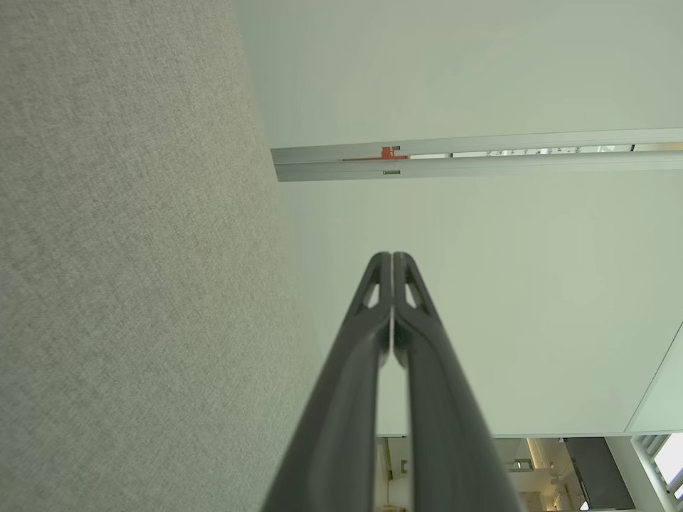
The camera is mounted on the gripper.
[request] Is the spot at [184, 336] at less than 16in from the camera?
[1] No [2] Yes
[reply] [2] Yes
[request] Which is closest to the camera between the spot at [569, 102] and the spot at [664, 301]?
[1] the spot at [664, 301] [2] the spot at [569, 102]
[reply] [2] the spot at [569, 102]
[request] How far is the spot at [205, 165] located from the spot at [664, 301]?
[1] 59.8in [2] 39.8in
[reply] [2] 39.8in
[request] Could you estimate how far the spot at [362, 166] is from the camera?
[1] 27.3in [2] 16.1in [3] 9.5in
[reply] [1] 27.3in
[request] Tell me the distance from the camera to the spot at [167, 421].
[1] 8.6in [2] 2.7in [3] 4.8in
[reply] [1] 8.6in
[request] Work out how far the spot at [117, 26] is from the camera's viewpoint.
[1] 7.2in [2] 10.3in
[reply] [1] 7.2in
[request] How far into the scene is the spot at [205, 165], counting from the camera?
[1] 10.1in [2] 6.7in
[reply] [1] 10.1in
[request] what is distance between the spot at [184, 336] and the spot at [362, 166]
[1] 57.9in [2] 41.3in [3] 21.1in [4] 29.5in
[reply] [3] 21.1in
